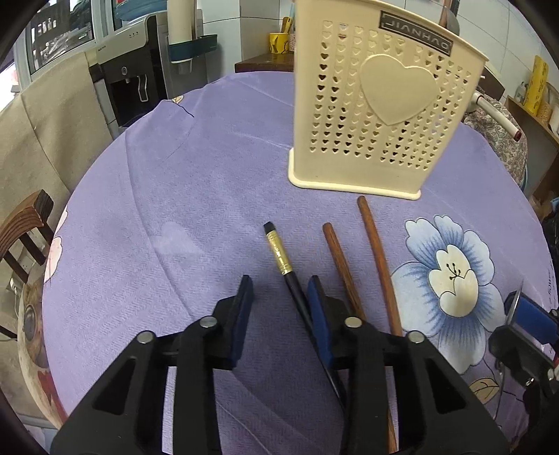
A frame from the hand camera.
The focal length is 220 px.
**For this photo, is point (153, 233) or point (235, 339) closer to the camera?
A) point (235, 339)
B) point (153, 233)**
A

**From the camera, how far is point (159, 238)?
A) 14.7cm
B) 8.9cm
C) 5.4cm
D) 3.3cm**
A

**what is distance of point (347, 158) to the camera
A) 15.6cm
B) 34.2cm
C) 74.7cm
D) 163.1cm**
A

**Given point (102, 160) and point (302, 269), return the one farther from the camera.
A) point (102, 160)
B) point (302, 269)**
A

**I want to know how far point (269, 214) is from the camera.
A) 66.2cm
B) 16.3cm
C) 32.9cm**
B

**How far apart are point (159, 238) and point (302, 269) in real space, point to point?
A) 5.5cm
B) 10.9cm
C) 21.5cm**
B

